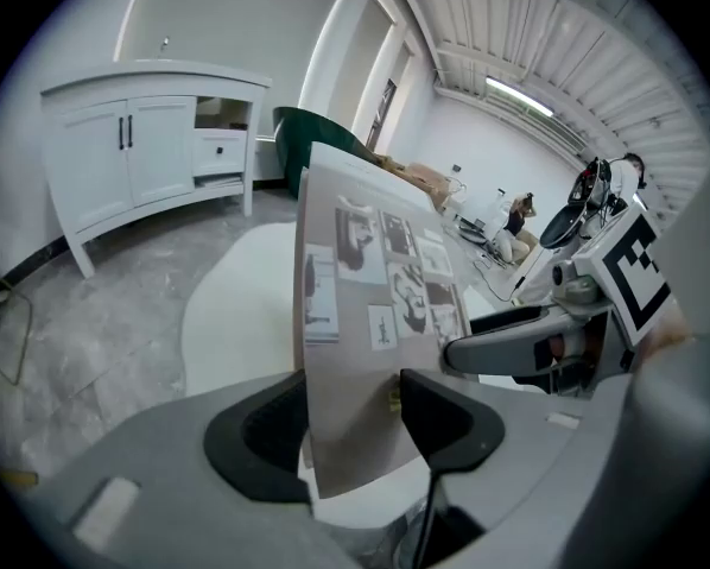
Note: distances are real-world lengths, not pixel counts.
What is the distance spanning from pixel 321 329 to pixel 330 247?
0.048 metres

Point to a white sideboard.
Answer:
(157, 139)

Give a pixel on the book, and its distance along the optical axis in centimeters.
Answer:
(369, 329), 10.0 centimeters

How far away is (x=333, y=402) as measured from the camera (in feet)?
0.265

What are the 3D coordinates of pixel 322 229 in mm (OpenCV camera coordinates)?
(-20, -33, 107)

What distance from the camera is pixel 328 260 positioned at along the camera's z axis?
103 mm

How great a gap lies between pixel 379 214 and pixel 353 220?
0.023m

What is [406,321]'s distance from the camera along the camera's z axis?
11.1 centimetres

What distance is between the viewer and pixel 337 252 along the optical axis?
106mm

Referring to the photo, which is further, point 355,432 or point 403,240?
point 403,240

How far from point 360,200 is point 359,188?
0.012m

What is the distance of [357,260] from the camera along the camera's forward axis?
0.109 meters

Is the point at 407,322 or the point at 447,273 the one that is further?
the point at 447,273

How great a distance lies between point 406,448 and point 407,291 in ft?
0.344

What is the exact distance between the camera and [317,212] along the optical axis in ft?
0.357

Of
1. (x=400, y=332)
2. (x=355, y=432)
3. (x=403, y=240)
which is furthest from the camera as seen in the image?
(x=403, y=240)

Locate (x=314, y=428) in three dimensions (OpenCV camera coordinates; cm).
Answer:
(-2.1, 7.2, 7.5)

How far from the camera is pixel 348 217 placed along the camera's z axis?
0.381 feet

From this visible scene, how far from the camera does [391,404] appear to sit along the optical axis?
3.71 inches
